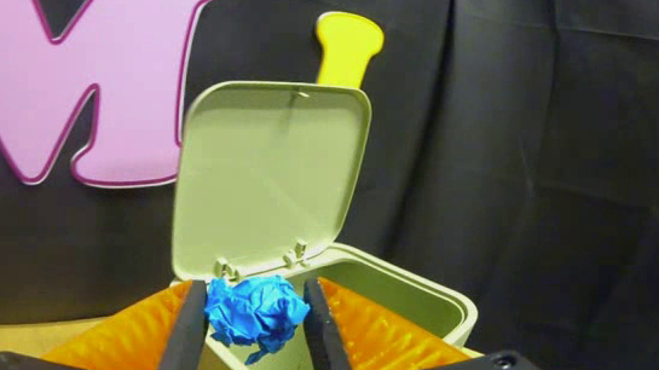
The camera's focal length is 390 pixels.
depth check: the surface at x=21, y=229 vs the surface at x=243, y=127, which is farther
Answer: The surface at x=21, y=229.
Checking: how far is the surface at x=403, y=24 from my camera right now?
Answer: Roughly 676 mm.
i need the depth for the surface at x=365, y=10
Answer: Roughly 586 mm.
What is the true 3D distance from the surface at x=365, y=10 to the surface at x=21, y=229?
Answer: Roughly 623 mm.
distance from camera to the surface at x=79, y=224?
Answer: Roughly 379 mm.
distance from camera to the surface at x=186, y=217?
Answer: Roughly 274 mm.
Measure the surface at x=243, y=127 to the surface at x=337, y=70, straight line.
Answer: Roughly 355 mm.
